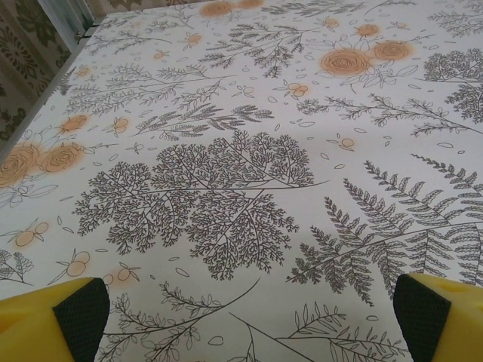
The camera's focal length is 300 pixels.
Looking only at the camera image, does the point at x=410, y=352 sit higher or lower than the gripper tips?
lower
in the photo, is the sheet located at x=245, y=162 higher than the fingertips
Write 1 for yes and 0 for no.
1
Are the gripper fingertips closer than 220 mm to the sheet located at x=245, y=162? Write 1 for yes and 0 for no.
1
